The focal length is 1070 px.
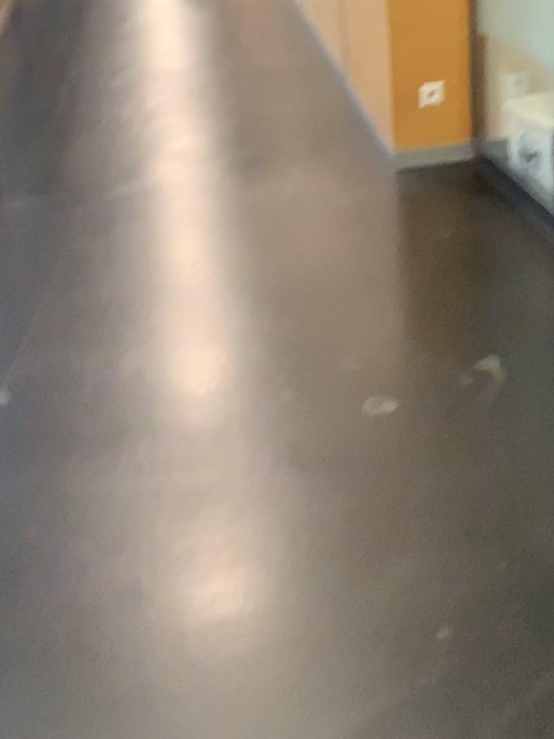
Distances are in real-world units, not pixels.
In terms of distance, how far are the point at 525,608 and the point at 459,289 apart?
4.83 ft

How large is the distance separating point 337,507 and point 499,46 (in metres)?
2.52

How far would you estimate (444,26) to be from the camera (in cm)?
406

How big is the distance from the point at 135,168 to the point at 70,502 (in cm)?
255

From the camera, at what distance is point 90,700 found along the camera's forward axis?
1.87 m

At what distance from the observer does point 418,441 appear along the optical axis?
2.52 m

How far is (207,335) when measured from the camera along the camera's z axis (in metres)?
3.14

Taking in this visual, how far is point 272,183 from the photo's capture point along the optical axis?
4.35 meters

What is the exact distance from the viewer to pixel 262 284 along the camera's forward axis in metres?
3.44

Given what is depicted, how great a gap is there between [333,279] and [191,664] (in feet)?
5.70

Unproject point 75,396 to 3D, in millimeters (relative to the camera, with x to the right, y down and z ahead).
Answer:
(-532, 68, 2874)

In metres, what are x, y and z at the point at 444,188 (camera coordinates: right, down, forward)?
(0.66, -0.71, 4.17)

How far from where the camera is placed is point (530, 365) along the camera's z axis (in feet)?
9.22

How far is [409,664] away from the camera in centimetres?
188

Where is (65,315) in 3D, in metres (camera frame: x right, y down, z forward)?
(-0.66, -0.17, 3.36)

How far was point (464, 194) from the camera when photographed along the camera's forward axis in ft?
13.5
